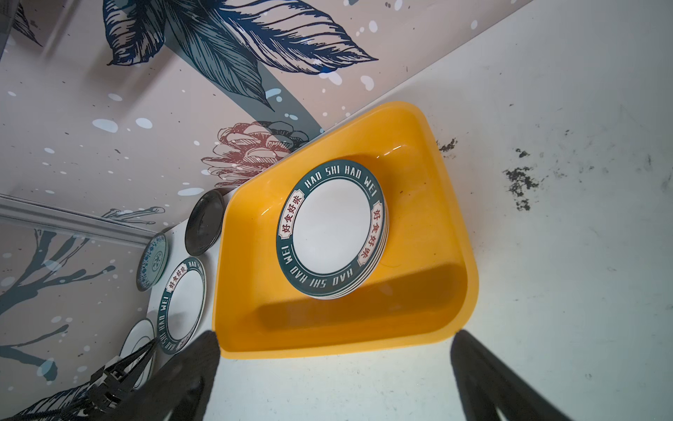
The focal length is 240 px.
the spot at pixel <493, 200> depth estimate (mm): 261
viewer distance to the spot at pixel <155, 261> (mm): 660
Distance (the spot at pixel <262, 368>, the spot at pixel <155, 261>) (mm): 503
Euclidean the spot at pixel <544, 204>–the spot at pixel <532, 358> (mm): 134
